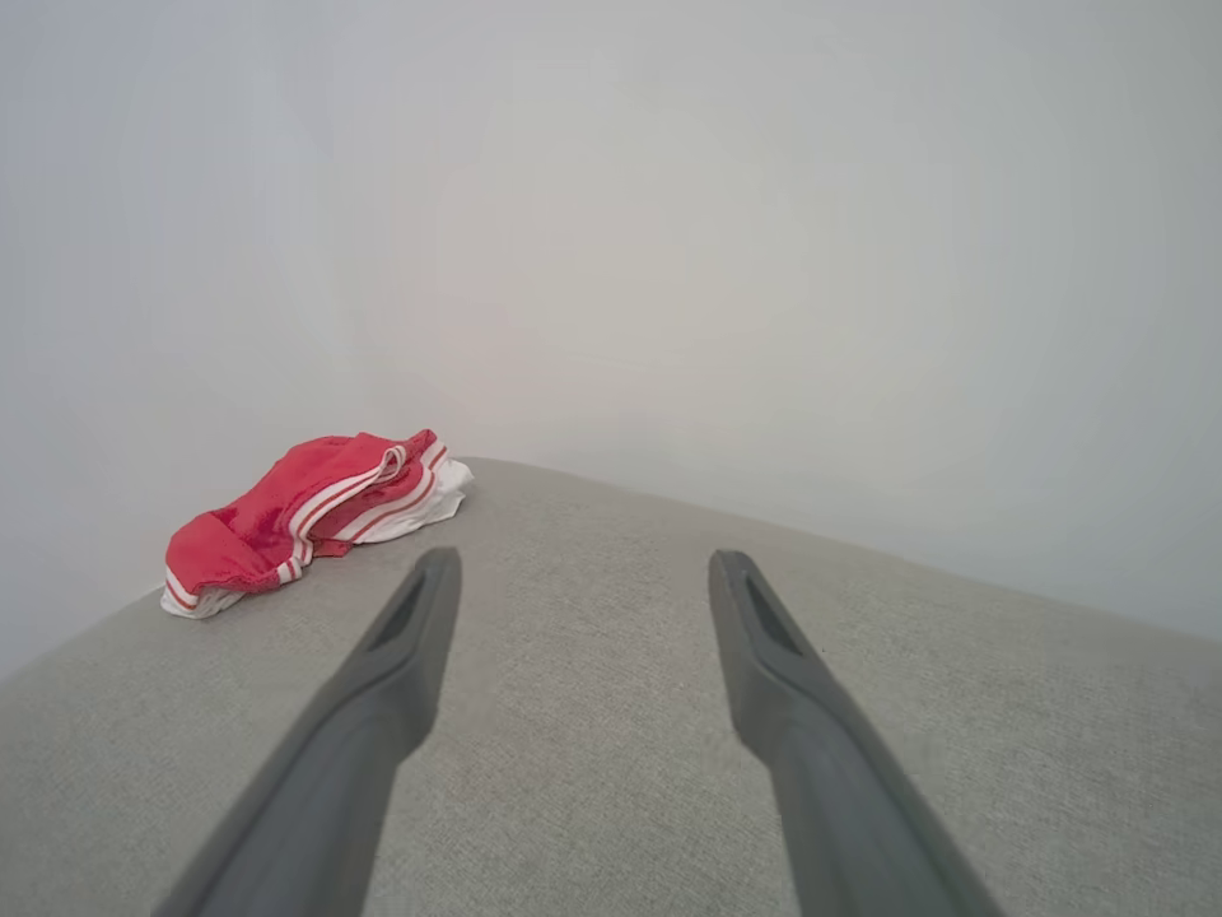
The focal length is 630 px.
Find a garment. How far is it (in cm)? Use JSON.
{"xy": [354, 488], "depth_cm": 46.3}
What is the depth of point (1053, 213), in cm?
40.6
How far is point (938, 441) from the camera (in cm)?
50.6
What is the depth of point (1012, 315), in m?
0.442
